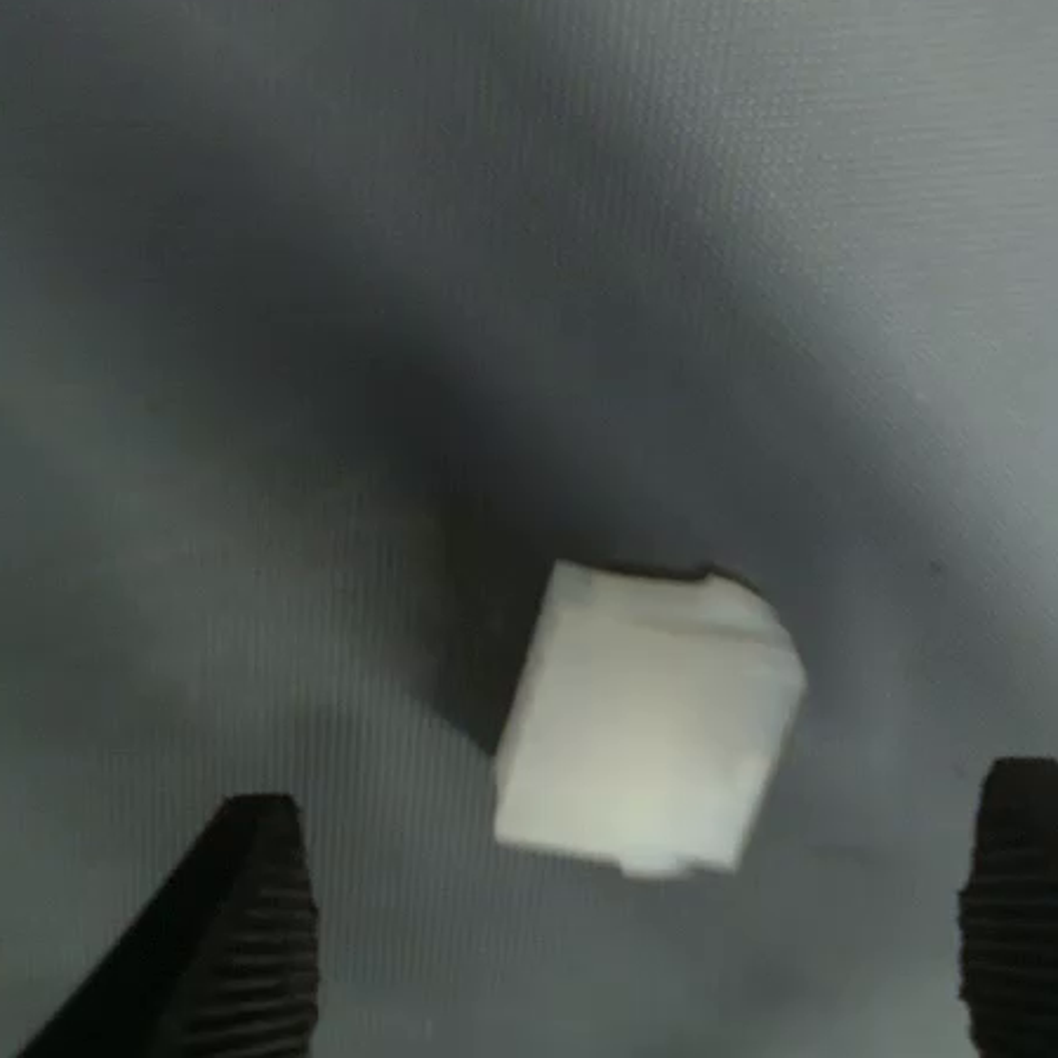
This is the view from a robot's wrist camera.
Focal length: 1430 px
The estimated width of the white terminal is 0.024 meters.
